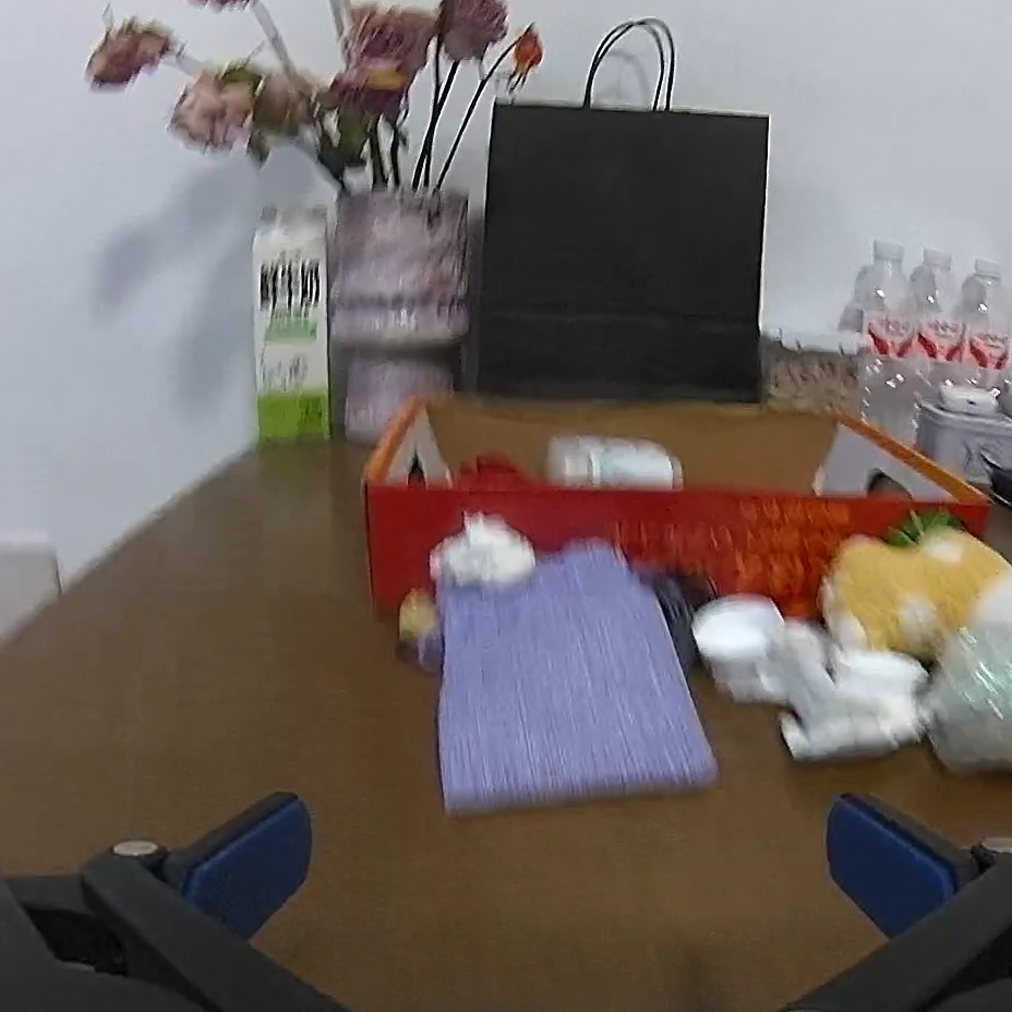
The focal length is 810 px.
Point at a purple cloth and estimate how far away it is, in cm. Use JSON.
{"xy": [562, 697], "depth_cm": 31.1}
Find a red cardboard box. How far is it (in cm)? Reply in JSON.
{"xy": [761, 515], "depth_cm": 39.4}
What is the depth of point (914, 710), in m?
0.310
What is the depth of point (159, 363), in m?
0.822
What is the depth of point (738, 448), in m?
0.608
